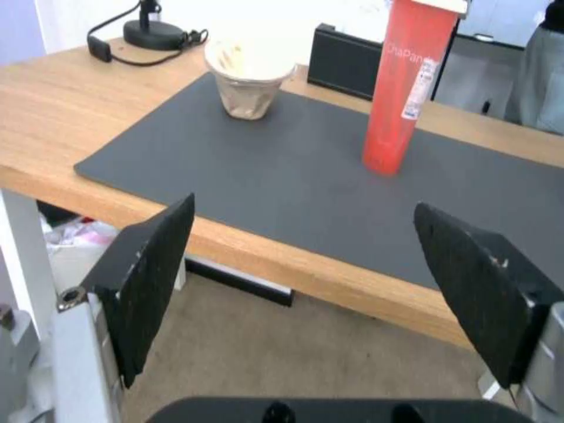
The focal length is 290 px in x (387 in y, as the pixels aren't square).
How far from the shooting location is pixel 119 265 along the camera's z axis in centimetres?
8.3

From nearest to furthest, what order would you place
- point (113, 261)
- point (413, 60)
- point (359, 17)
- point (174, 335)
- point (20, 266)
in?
point (113, 261) < point (413, 60) < point (20, 266) < point (359, 17) < point (174, 335)

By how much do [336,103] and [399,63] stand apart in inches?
10.57

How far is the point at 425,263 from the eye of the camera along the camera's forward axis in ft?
0.952

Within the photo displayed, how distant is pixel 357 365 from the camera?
114.5cm

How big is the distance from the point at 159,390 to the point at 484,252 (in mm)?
1098

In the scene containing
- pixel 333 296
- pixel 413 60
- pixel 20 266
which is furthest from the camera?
pixel 20 266

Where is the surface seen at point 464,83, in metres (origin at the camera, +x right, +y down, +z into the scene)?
(1.783, -0.920, 2.757)

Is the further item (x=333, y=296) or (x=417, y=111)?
(x=417, y=111)

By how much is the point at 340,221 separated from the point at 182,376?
91.9cm

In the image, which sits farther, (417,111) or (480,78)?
(480,78)

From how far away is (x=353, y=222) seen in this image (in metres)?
0.317

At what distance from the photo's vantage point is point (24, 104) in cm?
37.9

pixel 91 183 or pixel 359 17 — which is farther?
pixel 359 17

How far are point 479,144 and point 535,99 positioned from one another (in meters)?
0.698

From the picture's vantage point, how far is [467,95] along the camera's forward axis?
278.3cm

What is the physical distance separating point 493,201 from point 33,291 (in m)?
0.693

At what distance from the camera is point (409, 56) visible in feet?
1.123

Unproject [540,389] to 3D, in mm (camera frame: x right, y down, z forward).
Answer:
(68, 35, 74)

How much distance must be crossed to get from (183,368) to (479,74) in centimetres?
310.8

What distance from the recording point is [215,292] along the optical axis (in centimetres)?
127.8

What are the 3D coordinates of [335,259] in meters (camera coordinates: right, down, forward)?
(0.053, 0.034, 0.272)

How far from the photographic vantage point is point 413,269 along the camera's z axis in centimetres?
28.0
